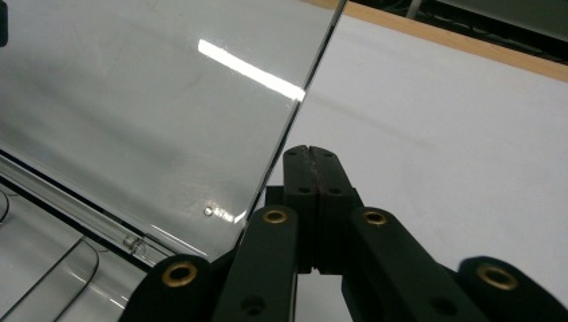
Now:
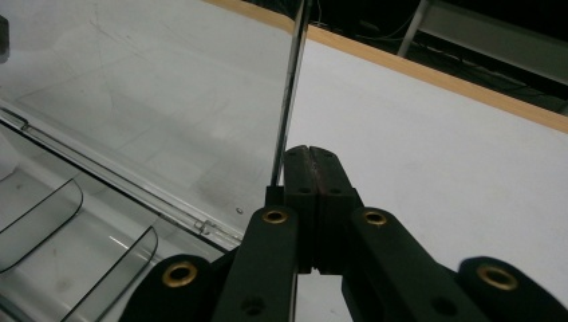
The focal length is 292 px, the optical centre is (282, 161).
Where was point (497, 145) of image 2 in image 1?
[529, 115]
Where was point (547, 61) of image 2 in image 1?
[567, 22]
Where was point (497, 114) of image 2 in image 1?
[526, 78]
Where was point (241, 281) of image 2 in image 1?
on the gripper
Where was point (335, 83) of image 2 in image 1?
[330, 49]
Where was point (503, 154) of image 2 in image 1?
[536, 126]
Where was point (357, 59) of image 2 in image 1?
[355, 21]
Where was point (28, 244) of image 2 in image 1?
out of view
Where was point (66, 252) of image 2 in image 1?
out of view
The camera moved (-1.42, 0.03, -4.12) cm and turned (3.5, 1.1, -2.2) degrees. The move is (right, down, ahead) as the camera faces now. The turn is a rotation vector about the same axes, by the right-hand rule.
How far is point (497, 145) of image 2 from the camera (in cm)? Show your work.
In image 1: (529, 115)
Lens distortion: small
Corrected for the turn = (529, 115) rotated by (-3.5, -1.1, 2.2) degrees = (519, 143)
Disparity in x = 519 - 497 = 22 px
Pixels from centre = 519 - 282 = 237 px
Depth = (focal length * move right - pixels from centre * move ahead) / disparity = (292 * (-1.42) - 237 * (-4.12)) / 22 = (-414.64 - (-976.44)) / 22 = 561.8 / 22 = 25.5 cm
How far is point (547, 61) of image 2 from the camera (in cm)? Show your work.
In image 1: (567, 22)
Lens distortion: small
Corrected for the turn = (567, 22) rotated by (-3.5, -1.1, 2.2) degrees = (554, 56)
Disparity in x = 554 - 547 = 7 px, too small to triangulate
Depth by eye ≈ 121.1 cm
